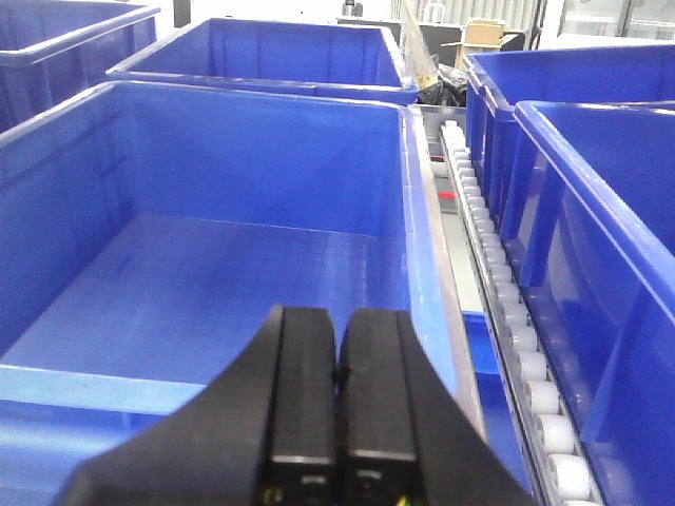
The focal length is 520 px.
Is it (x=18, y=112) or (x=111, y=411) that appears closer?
(x=111, y=411)

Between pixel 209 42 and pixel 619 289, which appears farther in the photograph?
pixel 209 42

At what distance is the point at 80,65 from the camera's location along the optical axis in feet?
2.556

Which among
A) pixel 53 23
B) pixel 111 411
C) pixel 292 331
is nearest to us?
pixel 292 331

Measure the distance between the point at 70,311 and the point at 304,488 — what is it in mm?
456

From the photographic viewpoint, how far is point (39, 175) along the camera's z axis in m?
0.433

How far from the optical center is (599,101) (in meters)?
0.910

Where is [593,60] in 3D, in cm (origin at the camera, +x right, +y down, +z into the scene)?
(45.2, -28.5, 88.6)

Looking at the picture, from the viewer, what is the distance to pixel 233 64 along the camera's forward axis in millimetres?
1024

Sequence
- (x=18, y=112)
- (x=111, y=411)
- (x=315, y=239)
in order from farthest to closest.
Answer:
(x=18, y=112) → (x=315, y=239) → (x=111, y=411)

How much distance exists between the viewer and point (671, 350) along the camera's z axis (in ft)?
0.936

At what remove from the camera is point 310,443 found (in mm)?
79

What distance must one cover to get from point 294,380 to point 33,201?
1.345ft

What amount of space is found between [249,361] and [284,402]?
12 millimetres

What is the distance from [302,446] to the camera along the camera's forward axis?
0.257 ft

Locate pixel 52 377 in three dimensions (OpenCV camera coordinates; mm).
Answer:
(-100, 54, 196)

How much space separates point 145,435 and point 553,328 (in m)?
0.467

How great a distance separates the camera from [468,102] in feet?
2.798

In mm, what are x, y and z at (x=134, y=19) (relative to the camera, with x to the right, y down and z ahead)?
(-333, -373, 933)

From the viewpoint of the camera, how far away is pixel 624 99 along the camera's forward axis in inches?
35.42

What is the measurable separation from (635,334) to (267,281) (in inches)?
12.81

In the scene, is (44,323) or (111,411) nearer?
(111,411)
